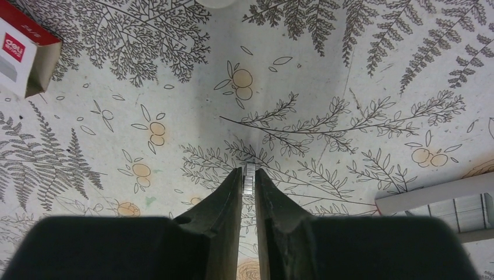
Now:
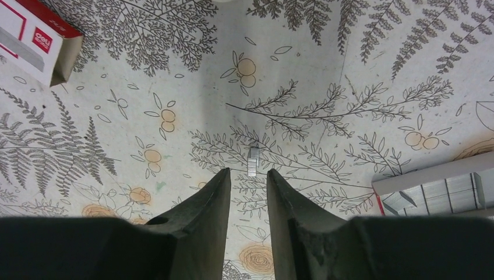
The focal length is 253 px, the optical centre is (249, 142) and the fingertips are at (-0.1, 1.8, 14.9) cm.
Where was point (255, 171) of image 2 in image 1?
[251, 189]
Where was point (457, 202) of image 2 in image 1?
[465, 221]
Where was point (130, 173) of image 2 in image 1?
[117, 187]
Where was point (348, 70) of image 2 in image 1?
[353, 83]
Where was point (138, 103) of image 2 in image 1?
[124, 115]
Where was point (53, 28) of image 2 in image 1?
[26, 34]
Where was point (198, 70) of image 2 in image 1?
[189, 81]
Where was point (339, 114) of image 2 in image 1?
[343, 129]
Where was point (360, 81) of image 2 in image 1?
[365, 95]
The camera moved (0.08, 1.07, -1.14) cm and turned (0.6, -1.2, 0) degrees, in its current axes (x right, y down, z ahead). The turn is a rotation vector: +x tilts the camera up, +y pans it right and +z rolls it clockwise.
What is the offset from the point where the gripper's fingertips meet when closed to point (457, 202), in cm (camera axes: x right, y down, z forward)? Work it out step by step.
In image 1: (465, 221)
Lens distortion: small
Corrected for the turn = (465, 221) rotated by (-0.6, 1.2, 0) degrees = (475, 225)
Parallax in y = 225 − 202 = 23 px
Pixels from centre = 225 − 142 = 83 px
Depth = (focal length × move down − pixels from centre × move ahead) / parallax = (253 × 1.07 − 83 × (-1.14)) / 23 = (270.71 − (-94.62)) / 23 = 365.33 / 23 = 15.9 cm
Right of the camera ≈ 13.3 cm
Down from the camera ≈ 3.8 cm
Offset = (right, down, depth) − fingertips = (13.3, 3.8, 15.9) − (-0.1, 1.8, 14.9) = (13.4, 2.0, 1.0) cm
Between the fingers? no
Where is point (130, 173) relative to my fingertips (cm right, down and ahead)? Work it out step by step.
In image 1: (117, 187)
Lens distortion: small
Corrected for the turn = (117, 187) rotated by (-0.6, 1.2, 0) degrees = (123, 189)
Parallax in y = 189 − 173 = 16 px
Pixels from centre = 189 − 142 = 47 px
Depth = (focal length × move down − pixels from centre × move ahead) / parallax = (253 × 1.07 − 47 × (-1.14)) / 16 = (270.71 − (-53.58)) / 16 = 324.29 / 16 = 20.3 cm
Right of the camera = (x − centre x) × depth / focal length = (130 − 249) × 20.3 / 253 = -9.5 cm
Down from the camera = (y − centre y) × depth / focal length = (173 − 142) × 20.3 / 253 = 2.5 cm
Offset = (right, down, depth) − fingertips = (-9.5, 2.5, 20.3) − (-0.1, 1.8, 14.9) = (-9.4, 0.7, 5.4) cm
Between the fingers? no
